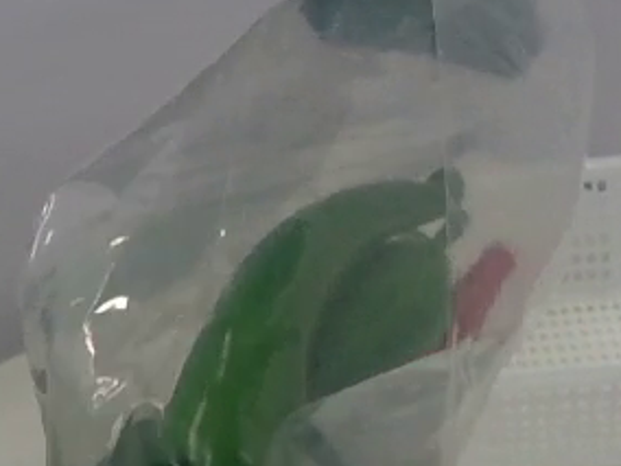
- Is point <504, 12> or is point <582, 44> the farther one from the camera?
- Point <582, 44>
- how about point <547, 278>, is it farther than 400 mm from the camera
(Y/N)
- Y
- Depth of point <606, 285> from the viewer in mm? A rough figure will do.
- 684 mm
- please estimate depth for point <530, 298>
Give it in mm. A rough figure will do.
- 671 mm
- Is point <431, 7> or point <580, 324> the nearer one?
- Point <431, 7>
